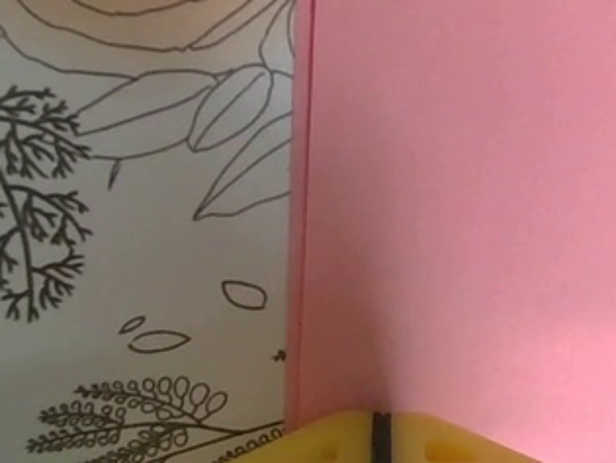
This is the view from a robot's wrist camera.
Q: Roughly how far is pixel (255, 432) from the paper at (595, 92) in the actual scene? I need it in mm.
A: roughly 57 mm
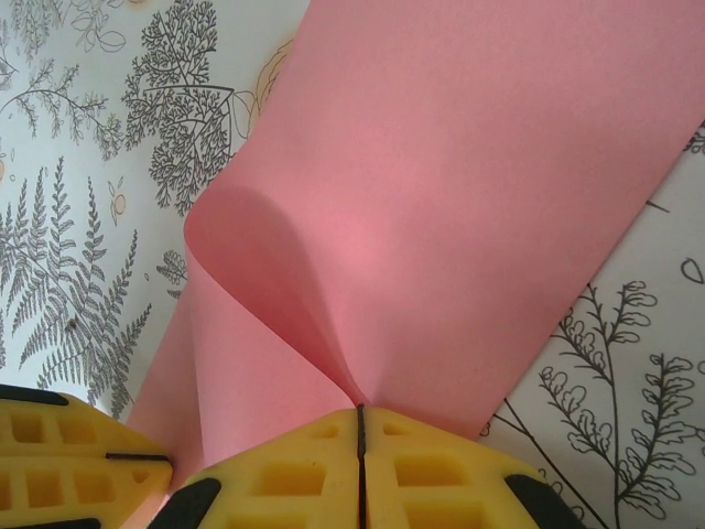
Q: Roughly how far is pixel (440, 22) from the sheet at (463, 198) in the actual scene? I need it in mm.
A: roughly 39 mm
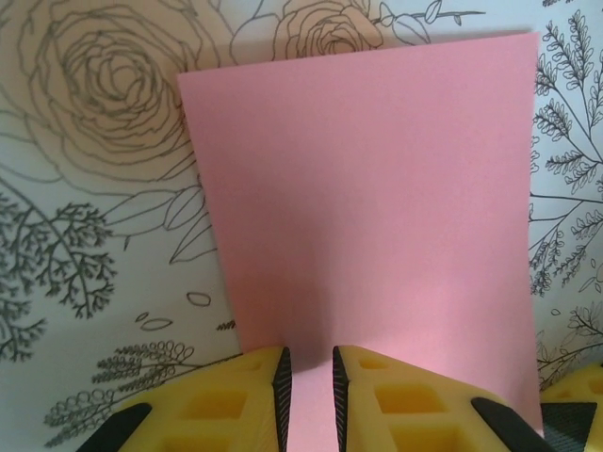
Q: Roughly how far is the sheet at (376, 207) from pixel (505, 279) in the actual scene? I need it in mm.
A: roughly 59 mm
